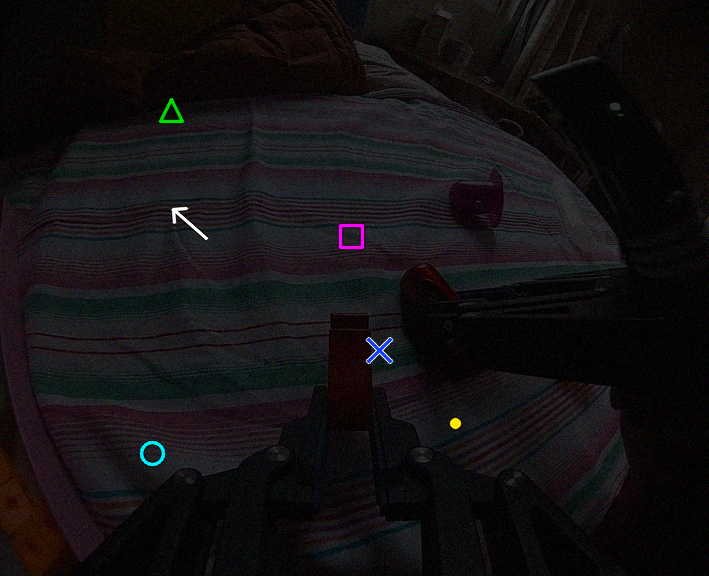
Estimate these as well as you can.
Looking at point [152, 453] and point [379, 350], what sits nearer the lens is point [152, 453].
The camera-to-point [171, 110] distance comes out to 247 mm.
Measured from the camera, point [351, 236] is 199 mm away.
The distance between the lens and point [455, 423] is 141 mm.
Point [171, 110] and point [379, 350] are 328 mm apart.
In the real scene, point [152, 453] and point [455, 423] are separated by 142 mm, point to point.
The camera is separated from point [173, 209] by 170 mm.
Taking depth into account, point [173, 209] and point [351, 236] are 122 mm apart.
